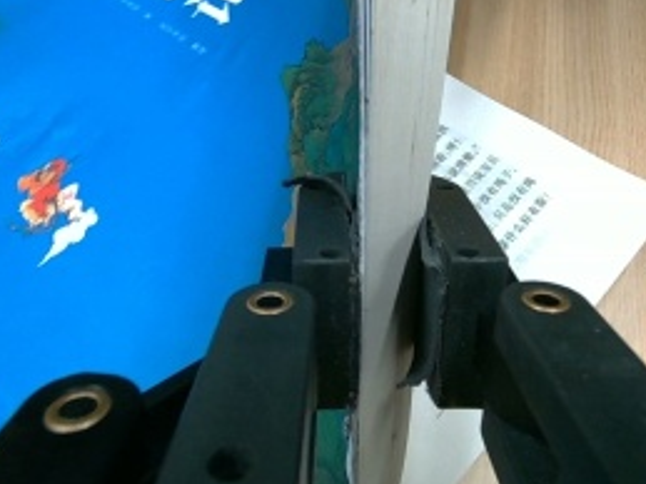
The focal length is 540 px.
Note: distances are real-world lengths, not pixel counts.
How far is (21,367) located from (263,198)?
3.34 inches

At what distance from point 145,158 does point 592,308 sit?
0.145 meters

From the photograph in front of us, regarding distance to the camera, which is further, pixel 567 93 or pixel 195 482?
pixel 567 93

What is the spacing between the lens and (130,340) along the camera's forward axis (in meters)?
0.155

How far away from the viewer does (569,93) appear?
205 mm

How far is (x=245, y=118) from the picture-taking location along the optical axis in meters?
0.178

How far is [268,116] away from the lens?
17.7cm

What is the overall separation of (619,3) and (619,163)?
8.9cm

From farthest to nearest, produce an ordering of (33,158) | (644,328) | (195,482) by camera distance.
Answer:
(33,158) → (644,328) → (195,482)

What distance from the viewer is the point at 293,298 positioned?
0.254 feet

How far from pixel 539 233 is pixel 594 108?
0.204 feet

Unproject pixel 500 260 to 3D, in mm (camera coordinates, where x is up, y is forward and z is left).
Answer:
(-3, 79, -26)

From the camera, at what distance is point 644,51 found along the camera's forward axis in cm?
21.3

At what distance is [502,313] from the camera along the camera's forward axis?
0.074 meters

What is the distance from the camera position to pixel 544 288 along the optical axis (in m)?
0.078

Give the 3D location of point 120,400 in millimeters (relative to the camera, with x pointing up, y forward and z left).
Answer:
(-17, 60, 22)

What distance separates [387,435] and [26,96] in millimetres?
170

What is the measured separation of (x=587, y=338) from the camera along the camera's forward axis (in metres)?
0.066

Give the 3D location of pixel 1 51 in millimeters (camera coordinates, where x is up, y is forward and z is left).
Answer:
(69, 197, 117)

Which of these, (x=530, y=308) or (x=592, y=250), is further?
(x=592, y=250)

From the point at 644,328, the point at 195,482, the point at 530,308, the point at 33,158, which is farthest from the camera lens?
the point at 33,158

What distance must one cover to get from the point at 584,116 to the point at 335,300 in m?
0.160

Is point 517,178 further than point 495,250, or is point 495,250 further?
point 517,178
